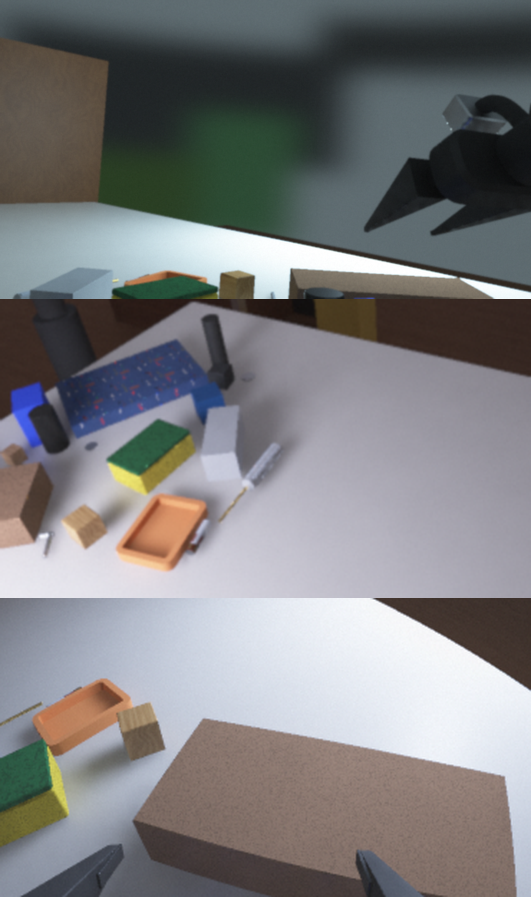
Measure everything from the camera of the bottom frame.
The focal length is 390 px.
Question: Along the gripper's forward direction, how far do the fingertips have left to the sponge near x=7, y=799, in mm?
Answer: About 114 mm.

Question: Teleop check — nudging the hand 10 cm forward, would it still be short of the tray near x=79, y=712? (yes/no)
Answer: Yes.

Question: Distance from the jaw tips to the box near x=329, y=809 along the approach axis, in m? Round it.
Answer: About 0.10 m.

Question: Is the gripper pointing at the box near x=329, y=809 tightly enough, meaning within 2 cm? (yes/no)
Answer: No.

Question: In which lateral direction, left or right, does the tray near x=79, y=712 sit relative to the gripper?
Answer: Left.

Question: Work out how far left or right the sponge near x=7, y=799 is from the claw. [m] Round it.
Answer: Left 0.18 m.

